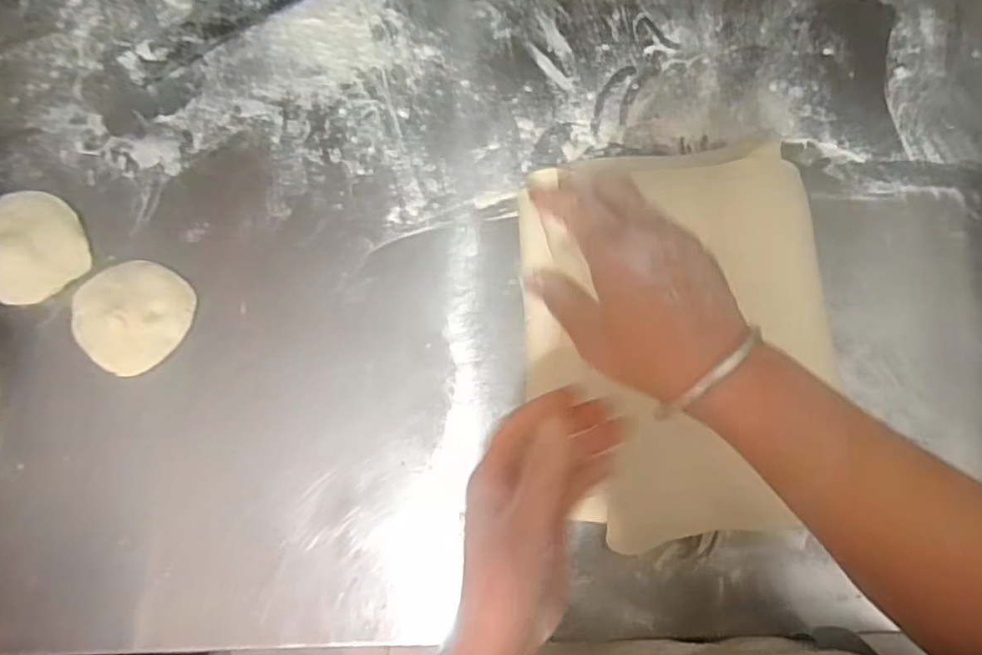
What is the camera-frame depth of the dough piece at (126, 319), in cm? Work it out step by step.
Edge pixels: (69, 316), (195, 316)
Physical size parallel to the image plane ~ 10.2 cm
Size in pixels = 195 - 69 = 126 px
Focal length ~ 620 px
Distance = focal length * physical size / size in pixels = 620 * 10.2 / 126 = 50.2 cm
